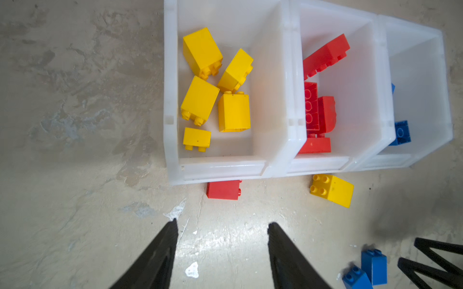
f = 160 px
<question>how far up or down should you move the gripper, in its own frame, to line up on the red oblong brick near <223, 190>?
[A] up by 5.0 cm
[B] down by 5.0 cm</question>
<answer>[B] down by 5.0 cm</answer>
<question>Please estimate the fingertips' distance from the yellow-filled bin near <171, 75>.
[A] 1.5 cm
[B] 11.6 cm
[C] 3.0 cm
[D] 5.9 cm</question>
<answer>[B] 11.6 cm</answer>
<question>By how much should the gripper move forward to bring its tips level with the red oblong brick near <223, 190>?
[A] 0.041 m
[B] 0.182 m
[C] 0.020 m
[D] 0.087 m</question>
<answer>[D] 0.087 m</answer>
